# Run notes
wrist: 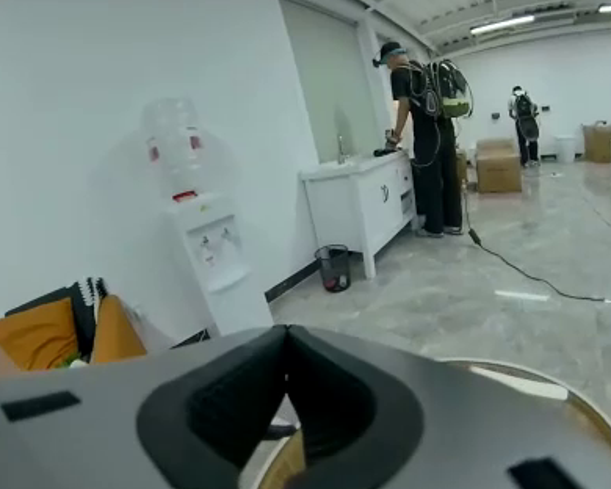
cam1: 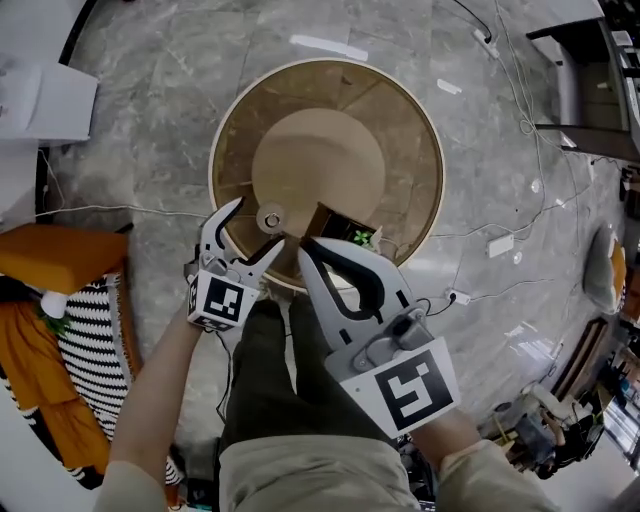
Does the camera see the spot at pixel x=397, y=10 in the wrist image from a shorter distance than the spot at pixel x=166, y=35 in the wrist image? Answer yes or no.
No
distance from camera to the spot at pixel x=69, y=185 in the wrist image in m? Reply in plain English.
Approximately 0.83 m.
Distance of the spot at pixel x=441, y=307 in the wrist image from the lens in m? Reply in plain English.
Close to 1.31 m.
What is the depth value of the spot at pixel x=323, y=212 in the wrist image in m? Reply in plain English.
The depth is 1.84 m.
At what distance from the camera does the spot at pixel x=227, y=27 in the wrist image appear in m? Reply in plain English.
Depth: 1.21 m.
